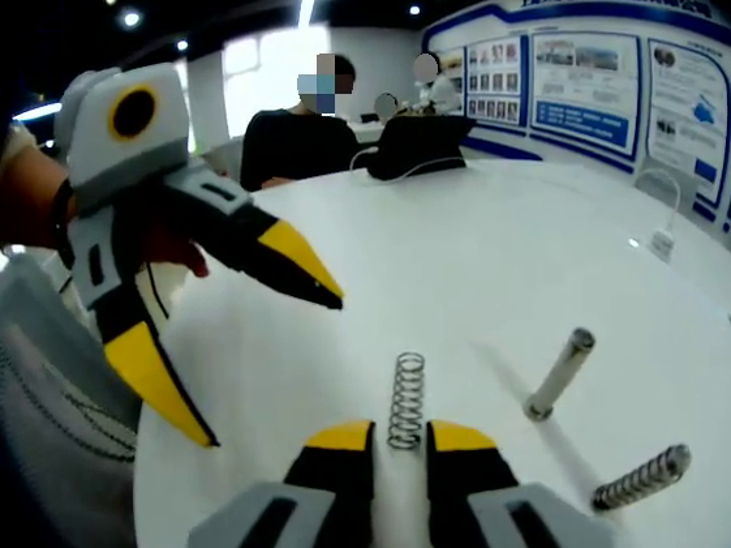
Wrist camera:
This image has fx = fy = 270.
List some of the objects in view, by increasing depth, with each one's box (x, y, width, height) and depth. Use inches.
metal rod: [524, 327, 71, 93]; 4.7 in
metal coil spring: [388, 352, 37, 98]; 4.9 in
black tablet: [367, 116, 109, 64]; 17.8 in
wall poster: [466, 35, 57, 90]; 86.8 in
wall poster: [438, 48, 27, 67]; 109.3 in

